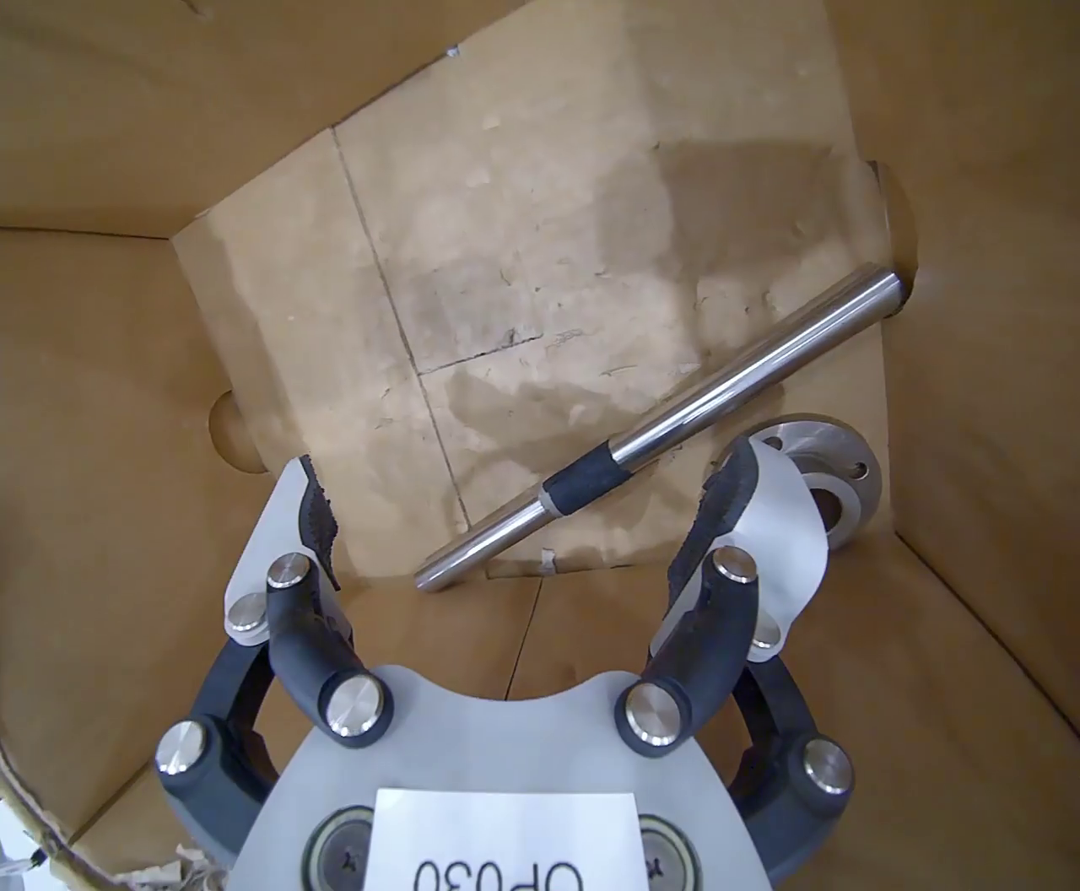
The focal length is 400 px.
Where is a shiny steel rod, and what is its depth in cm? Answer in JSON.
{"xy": [872, 292], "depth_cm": 11.3}
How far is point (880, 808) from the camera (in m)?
0.08
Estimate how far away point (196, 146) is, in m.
0.14
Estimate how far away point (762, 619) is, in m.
0.07
